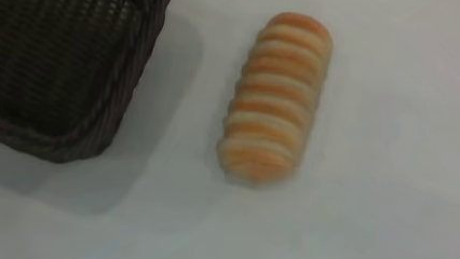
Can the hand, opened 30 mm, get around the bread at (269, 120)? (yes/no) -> No
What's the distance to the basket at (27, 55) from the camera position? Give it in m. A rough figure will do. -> Estimated at 0.52 m.
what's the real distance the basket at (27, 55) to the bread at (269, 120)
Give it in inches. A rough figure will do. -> About 8 in, straight-line.
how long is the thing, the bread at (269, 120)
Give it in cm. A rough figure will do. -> Estimated 13 cm.
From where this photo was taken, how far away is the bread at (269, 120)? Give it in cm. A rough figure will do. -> 47 cm from the camera.
